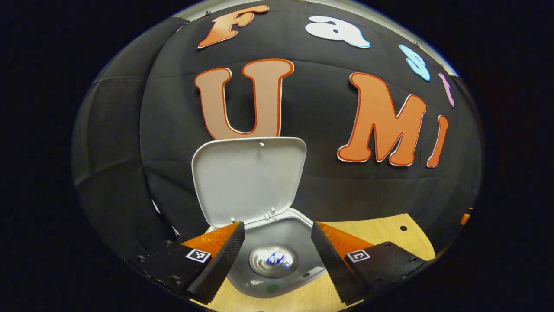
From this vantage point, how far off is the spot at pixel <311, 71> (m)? 0.311
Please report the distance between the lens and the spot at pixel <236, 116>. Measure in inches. 15.5
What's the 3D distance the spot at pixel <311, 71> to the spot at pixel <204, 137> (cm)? 42.8
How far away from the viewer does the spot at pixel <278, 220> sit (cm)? 31.5
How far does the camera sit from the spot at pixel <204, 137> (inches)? 17.4
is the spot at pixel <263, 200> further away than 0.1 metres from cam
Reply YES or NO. YES
